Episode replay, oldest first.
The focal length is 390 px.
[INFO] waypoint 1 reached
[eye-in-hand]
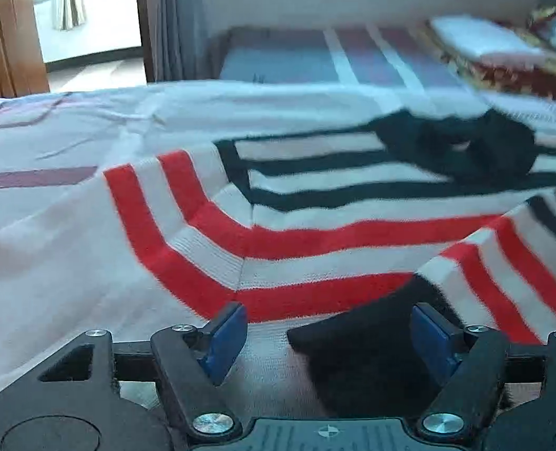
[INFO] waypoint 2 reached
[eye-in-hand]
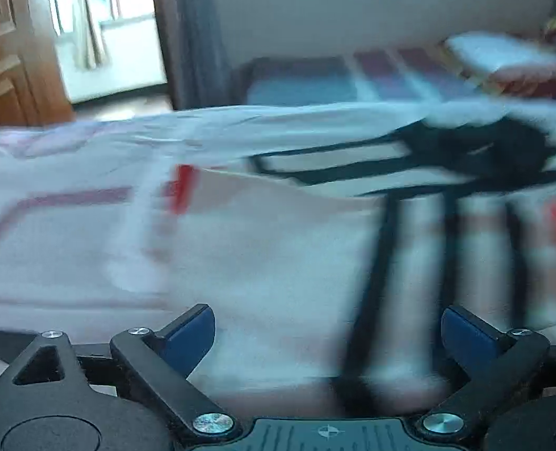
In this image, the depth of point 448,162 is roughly 27.4 cm.
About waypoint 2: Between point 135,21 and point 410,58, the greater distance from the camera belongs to point 135,21.
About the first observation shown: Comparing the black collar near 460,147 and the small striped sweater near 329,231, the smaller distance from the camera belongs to the small striped sweater.
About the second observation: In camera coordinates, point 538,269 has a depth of 17.5 cm.
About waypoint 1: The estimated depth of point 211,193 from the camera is 23.2 cm.
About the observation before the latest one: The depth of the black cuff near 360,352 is 15.8 cm.
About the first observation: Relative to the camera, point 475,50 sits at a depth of 106.5 cm.
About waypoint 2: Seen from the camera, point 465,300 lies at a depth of 16.9 cm.
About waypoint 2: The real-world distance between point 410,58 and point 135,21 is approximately 257.2 cm.
